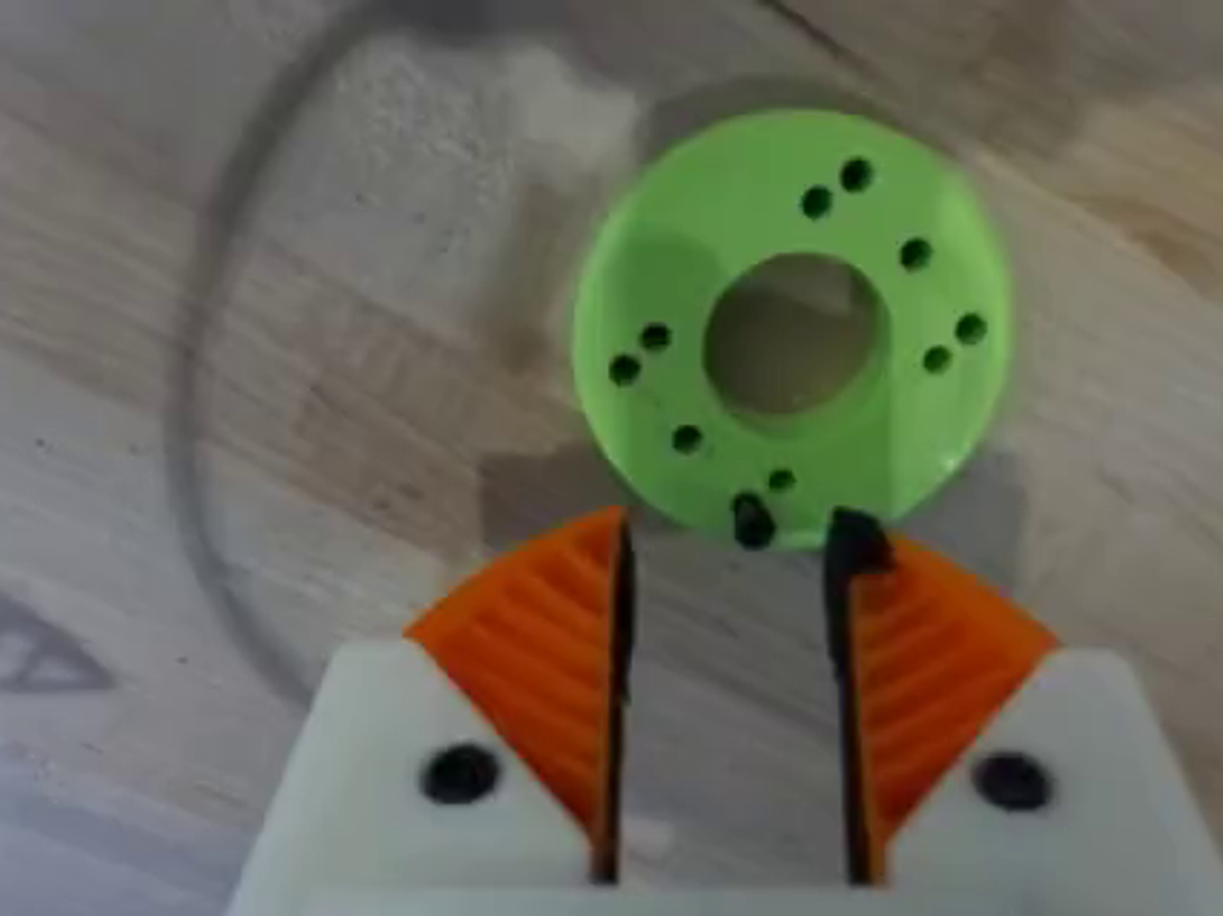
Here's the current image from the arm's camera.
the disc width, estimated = 3.4 in
